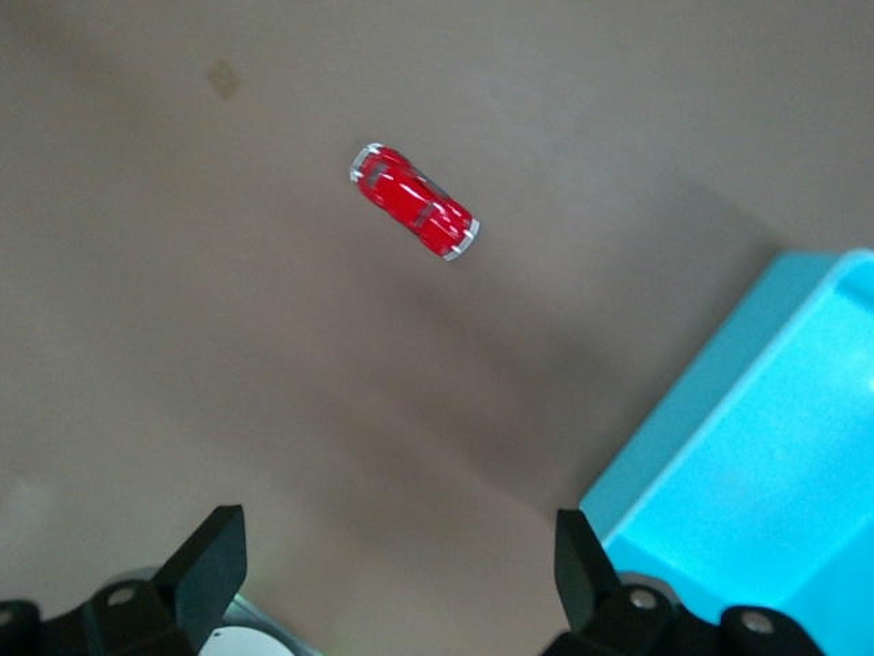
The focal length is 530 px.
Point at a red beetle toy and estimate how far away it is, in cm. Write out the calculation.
Pixel: (417, 201)
Opposite edges: (358, 155), (467, 246)
Size in the image = √((467 - 358)² + (246 - 155)²) = 142 px
Actual size ≈ 12.0 cm
Depth = focal length · actual size / size in the image = 530 · 12.0 / 142 = 44.8 cm
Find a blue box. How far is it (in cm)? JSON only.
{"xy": [766, 451], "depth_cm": 47.7}
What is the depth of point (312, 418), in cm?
52.9
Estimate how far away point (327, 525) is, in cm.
55.9
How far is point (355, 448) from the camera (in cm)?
53.1
